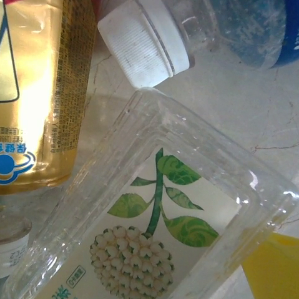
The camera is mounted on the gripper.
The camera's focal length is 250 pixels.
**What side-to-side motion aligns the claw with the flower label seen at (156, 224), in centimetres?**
Right: 1 cm.

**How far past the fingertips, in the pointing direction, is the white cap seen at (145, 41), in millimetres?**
14 mm.

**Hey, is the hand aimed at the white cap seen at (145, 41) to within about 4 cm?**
No.

